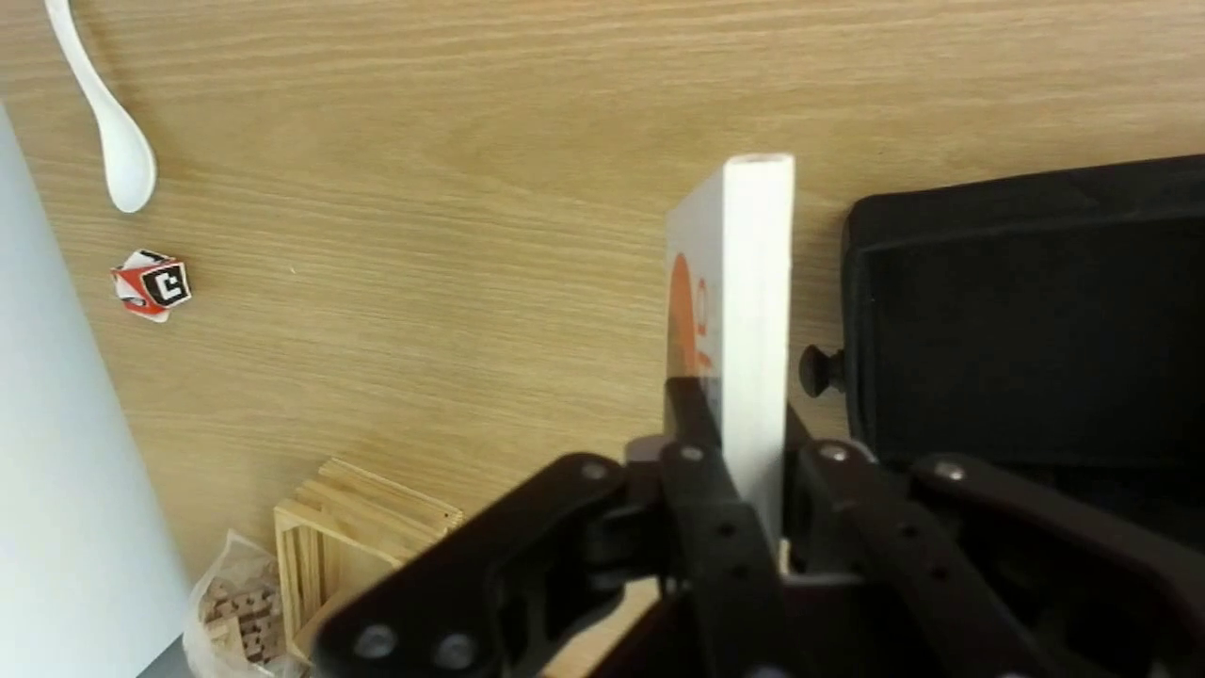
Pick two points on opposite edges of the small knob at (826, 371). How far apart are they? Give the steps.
Real size ~ 2.3 cm
Edge pixels: (798, 371), (845, 371)
Size in the image = 845 - 798 = 47 px
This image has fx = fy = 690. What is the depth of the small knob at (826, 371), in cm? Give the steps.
Depth = focal length * real size / size in the image = 690 * 2.3 / 47 = 33.8 cm
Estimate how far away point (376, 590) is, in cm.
9.2
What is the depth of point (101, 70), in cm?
42.5
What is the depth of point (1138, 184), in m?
0.246
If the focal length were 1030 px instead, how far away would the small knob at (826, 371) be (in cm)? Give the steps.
Depth = focal length * real size / size in the image = 1030 * 2.3 / 47 = 50.4 cm
